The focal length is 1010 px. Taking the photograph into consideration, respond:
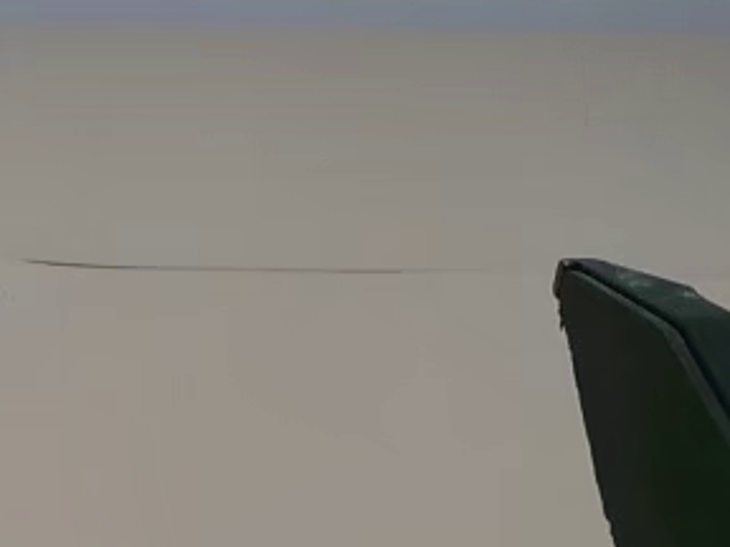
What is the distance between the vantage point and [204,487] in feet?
0.980

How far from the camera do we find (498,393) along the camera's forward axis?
374mm

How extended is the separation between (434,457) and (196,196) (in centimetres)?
25.5

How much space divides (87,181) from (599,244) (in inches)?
10.65

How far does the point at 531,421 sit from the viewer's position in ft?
1.178

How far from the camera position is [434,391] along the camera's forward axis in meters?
0.371

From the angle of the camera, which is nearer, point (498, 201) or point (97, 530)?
point (97, 530)

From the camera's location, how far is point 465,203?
0.562 meters

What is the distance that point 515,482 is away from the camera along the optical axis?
1.061 ft

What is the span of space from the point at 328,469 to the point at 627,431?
0.215 m

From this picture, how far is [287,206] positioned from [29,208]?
0.443 feet

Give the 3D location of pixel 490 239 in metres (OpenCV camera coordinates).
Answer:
(0.061, -0.017, 0.517)

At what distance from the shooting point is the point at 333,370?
0.376 metres

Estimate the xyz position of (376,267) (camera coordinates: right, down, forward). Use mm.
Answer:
(4, -3, 472)

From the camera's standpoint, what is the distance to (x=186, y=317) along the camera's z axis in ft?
1.317

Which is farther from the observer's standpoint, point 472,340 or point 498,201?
point 498,201

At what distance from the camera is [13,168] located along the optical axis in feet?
1.803

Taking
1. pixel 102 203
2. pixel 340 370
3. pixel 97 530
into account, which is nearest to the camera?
pixel 97 530

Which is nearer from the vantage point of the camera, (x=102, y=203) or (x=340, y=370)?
(x=340, y=370)

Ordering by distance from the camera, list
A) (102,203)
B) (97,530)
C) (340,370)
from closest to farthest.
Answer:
(97,530) → (340,370) → (102,203)

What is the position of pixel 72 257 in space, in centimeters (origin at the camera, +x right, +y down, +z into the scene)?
(-13.3, -0.8, 44.5)

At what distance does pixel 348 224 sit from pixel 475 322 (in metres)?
0.113

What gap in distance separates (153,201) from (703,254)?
27.7 centimetres
